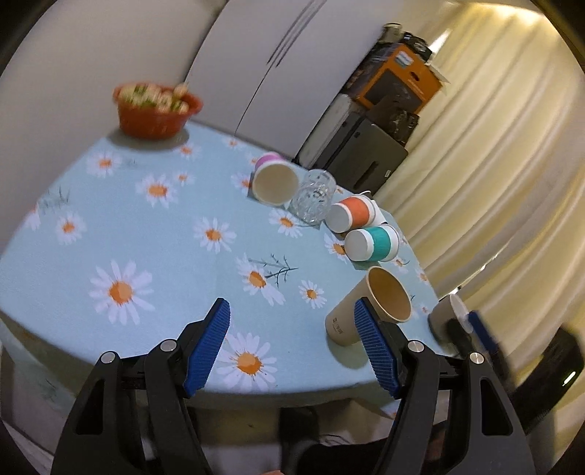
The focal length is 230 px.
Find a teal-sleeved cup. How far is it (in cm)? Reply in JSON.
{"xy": [376, 243], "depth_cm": 36.7}
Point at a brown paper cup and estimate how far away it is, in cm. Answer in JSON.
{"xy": [387, 294], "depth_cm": 24.7}
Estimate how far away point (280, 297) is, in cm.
25.4
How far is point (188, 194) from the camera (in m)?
0.284
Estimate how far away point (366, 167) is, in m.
1.244
